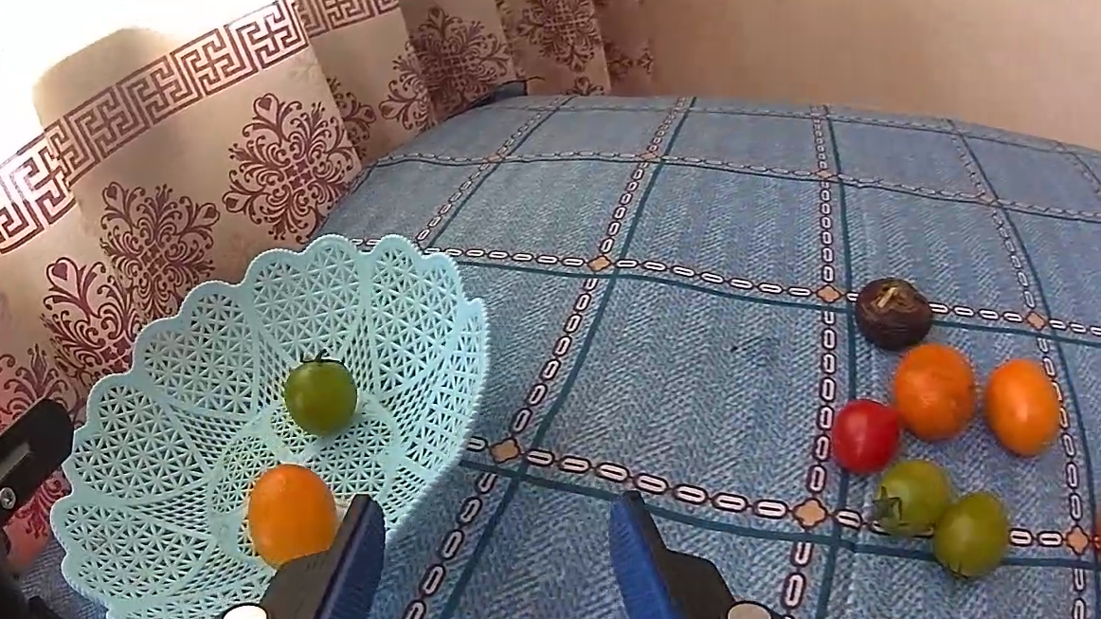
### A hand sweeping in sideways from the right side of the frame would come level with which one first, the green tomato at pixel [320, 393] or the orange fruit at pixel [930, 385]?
The orange fruit

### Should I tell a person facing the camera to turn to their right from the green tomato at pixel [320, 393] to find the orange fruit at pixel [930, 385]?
No

